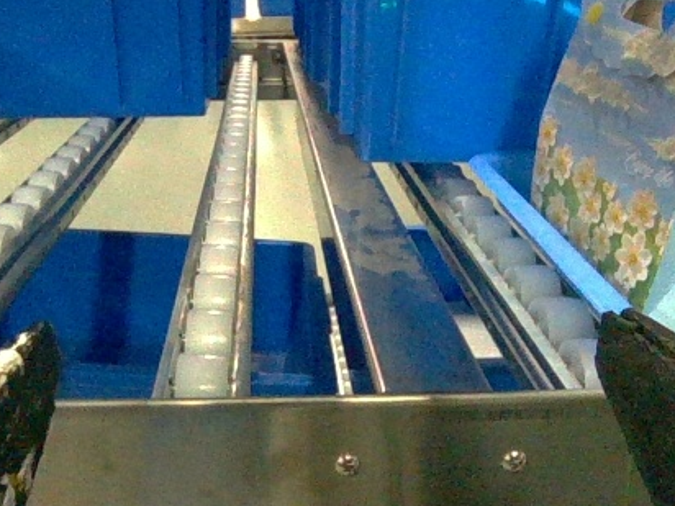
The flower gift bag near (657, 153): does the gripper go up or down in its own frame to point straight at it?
down

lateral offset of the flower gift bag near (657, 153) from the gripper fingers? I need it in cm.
right 15.1 centimetres

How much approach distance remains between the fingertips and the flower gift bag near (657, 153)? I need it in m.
0.169 metres

